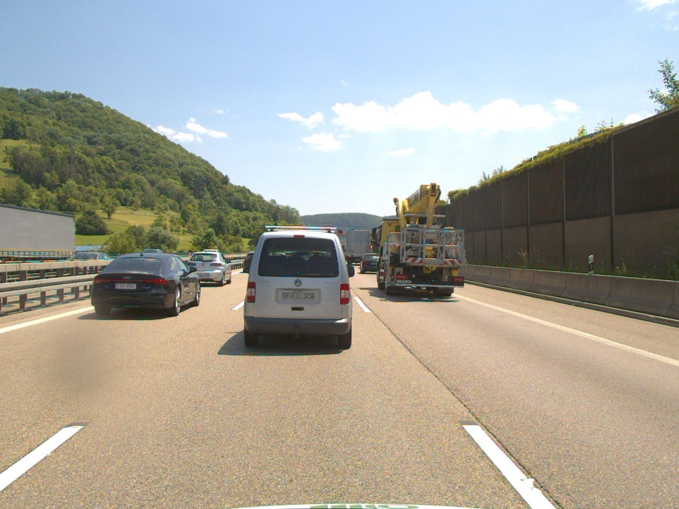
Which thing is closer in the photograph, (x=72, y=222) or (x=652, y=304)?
(x=652, y=304)

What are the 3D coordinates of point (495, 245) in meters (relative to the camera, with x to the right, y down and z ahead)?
(9.27, -0.49, 40.82)

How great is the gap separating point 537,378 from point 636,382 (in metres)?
1.17

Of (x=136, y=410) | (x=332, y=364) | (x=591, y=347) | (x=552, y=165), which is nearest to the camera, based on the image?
(x=136, y=410)

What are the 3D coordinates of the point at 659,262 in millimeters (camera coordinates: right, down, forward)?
(9699, 239, 20946)

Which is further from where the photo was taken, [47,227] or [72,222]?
[72,222]

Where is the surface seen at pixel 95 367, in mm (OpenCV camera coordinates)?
(-3193, 1407, 8911)

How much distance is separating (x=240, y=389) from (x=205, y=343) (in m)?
3.76

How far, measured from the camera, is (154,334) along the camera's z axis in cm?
1229

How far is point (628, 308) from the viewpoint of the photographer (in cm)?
1809

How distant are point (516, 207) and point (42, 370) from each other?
31.0 meters

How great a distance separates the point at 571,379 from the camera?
332 inches

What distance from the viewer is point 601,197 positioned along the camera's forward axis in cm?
2520

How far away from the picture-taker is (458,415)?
6.53 metres

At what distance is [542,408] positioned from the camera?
22.9 ft

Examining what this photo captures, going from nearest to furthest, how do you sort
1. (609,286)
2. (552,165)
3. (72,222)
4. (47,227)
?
(609,286), (552,165), (47,227), (72,222)

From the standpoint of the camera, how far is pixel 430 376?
28.1 feet

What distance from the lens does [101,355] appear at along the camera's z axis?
990 centimetres

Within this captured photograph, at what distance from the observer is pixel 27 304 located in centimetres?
1948

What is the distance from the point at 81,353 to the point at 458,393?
18.7 ft

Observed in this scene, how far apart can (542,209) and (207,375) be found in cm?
2644

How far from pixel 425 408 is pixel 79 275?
16.9 meters

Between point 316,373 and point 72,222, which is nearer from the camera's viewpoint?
point 316,373
